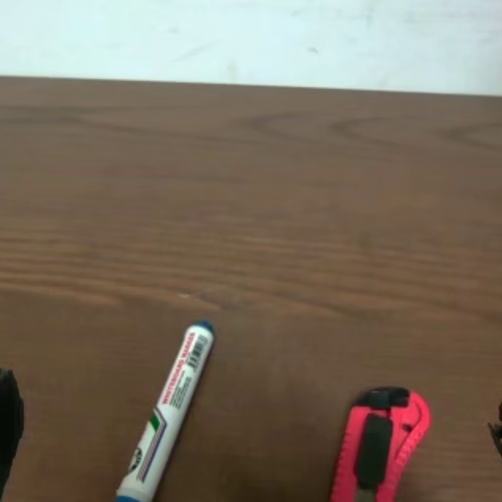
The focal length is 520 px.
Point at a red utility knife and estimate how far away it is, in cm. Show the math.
Pixel: (390, 417)
Opposite edges: (344, 439), (410, 455)
Size in pixels = √((410 - 344)² + (455 - 439)²) = 68 px
Real size ≈ 3.1 cm
Distance = focal length × real size / size in pixels = 520 × 3.1 / 68 = 23.7 cm
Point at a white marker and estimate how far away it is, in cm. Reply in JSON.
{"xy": [144, 463], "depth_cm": 22.2}
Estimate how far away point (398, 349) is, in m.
0.293
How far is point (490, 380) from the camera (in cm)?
27.7
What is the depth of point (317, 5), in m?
0.531
